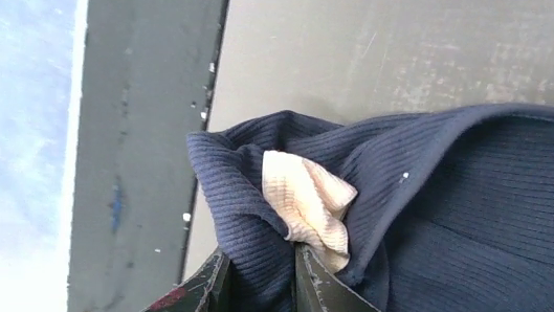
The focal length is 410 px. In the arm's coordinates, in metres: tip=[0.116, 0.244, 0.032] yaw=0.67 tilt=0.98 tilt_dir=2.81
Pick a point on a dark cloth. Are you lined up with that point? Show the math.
Dark cloth: at (478, 221)
Going straight down, the gripper lands at: (304, 244)
Error right in the image ≈ 0.067 m
Error up in the image ≈ 0.017 m
Image right, in the arm's axes = (cos(yaw), sin(yaw)) = (cos(0.67), sin(0.67)) = (0.784, 0.621)
Image up, in the arm's axes = (-sin(yaw), cos(yaw)) = (-0.621, 0.784)
Move = error right × image right + error up × image up = 0.067 × (0.784, 0.621) + 0.017 × (-0.621, 0.784) = (0.042, 0.055) m
Target = tip + move = (0.116, 0.244) + (0.042, 0.055) = (0.158, 0.299) m
Length of the move = √(0.042² + 0.055²) = 0.069 m
Lined up (within 0.02 m)? 0.069 ≥ 0.02, so no
